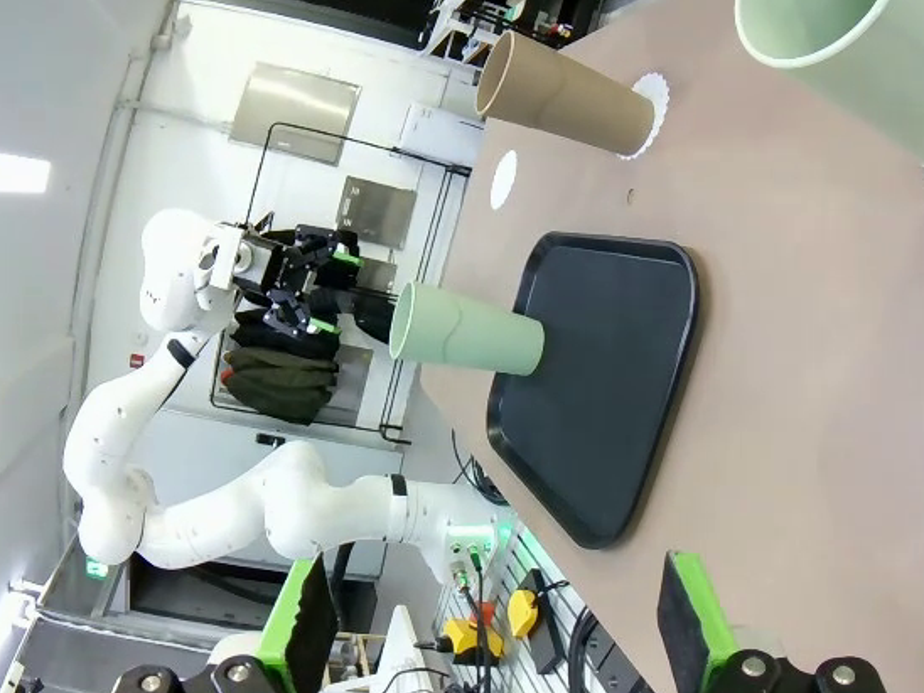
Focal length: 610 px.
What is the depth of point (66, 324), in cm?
342.7
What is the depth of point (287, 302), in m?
0.762
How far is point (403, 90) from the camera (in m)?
3.943
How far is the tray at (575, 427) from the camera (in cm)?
56.7
